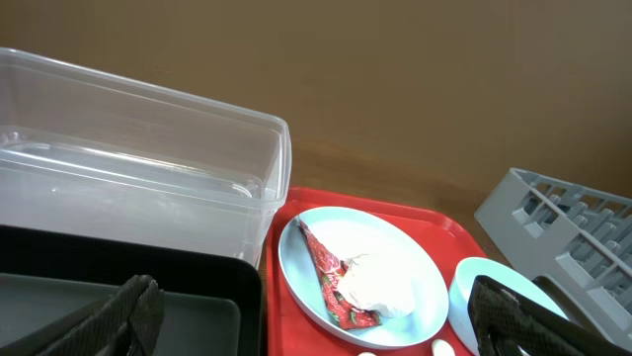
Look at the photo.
[request] Which way should the black tray @ x=62, y=270 be pushed to move it toward the nearest side edge of the photo, right or left?
[a] left
[b] right
[reply] a
[request] Suppose someone pokes the black tray @ x=62, y=270 so it slides left in the picture; does it go toward the centre or away from the centre of the frame?
[a] away from the centre
[b] toward the centre
[reply] a
